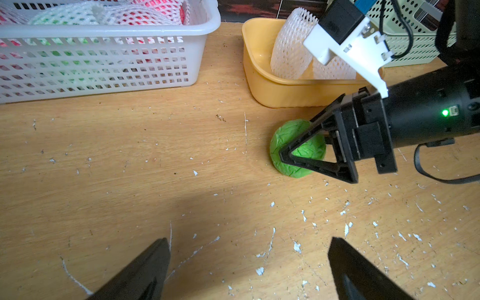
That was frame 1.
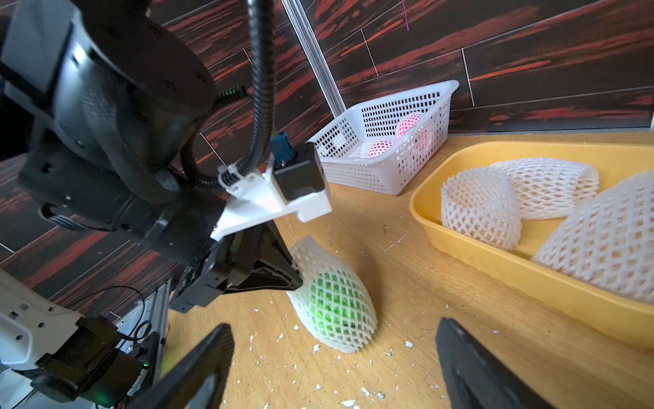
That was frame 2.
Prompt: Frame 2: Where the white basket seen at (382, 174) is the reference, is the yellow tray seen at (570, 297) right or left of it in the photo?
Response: right

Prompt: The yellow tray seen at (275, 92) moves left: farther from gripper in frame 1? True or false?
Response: false

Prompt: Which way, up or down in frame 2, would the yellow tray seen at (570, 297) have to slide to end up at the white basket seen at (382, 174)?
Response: up

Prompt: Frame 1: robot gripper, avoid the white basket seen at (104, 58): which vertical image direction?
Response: down

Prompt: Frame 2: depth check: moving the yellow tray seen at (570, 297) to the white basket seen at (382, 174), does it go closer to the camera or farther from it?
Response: farther

